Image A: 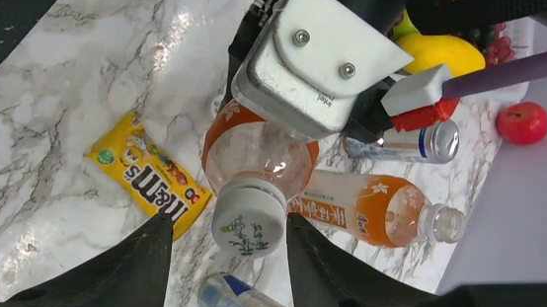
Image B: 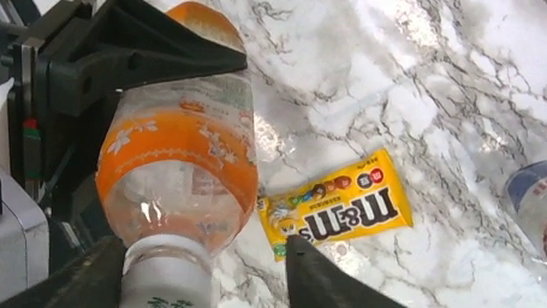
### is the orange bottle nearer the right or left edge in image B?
left

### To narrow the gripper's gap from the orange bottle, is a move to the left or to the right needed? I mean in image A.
right

